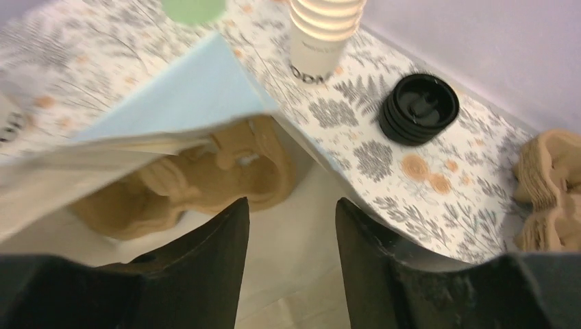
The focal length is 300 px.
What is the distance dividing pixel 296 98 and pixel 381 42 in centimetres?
20.1

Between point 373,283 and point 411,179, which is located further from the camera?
point 411,179

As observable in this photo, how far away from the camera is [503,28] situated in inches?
16.14

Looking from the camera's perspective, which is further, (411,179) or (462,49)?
(462,49)

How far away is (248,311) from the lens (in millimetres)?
289

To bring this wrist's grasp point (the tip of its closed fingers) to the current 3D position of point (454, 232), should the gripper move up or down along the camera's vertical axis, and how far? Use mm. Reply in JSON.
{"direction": "down", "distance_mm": 66}

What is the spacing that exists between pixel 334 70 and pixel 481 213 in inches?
11.76

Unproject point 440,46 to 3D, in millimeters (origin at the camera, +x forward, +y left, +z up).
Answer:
(481, -240, 198)

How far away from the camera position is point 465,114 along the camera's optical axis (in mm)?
470

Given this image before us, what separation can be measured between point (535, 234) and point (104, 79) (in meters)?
0.589

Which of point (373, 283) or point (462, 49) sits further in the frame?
point (462, 49)

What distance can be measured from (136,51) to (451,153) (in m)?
0.495

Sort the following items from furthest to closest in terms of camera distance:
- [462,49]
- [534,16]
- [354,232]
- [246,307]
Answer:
[462,49] > [534,16] > [246,307] > [354,232]

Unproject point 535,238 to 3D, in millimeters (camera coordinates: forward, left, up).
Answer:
(335, -277, -80)

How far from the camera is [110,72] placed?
423 mm

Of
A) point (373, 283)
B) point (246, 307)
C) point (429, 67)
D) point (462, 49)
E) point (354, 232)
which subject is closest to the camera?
point (373, 283)

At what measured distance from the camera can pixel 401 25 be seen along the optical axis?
496 mm

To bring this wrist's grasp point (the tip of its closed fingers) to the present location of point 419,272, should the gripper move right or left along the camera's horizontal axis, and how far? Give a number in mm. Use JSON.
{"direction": "right", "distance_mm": 24}

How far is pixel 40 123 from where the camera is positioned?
1.242 ft

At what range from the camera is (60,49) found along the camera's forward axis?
0.429 metres

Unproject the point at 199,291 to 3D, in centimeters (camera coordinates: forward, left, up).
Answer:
(7.5, 2.4, -3.2)

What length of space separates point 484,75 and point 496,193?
0.194 m

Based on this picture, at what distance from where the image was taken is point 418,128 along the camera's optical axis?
0.377 meters

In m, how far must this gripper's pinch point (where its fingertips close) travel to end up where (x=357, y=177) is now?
0.268

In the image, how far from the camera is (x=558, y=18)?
368 millimetres

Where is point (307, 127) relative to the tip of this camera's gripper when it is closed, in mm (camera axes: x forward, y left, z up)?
(275, -22, 75)

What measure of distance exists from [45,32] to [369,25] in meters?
0.518
